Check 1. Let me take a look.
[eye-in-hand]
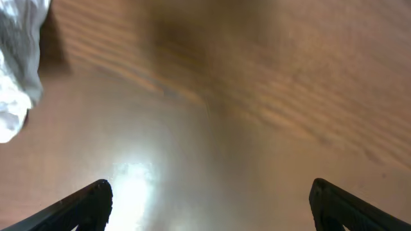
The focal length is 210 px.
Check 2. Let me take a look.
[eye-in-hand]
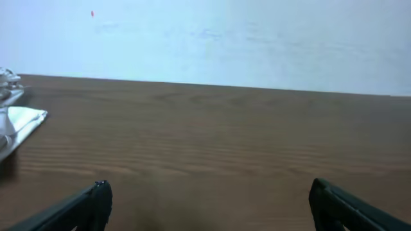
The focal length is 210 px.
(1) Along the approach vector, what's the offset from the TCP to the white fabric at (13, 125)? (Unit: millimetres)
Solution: 238
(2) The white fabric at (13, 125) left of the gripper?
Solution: yes
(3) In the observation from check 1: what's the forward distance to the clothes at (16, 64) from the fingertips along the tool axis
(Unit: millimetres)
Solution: 119
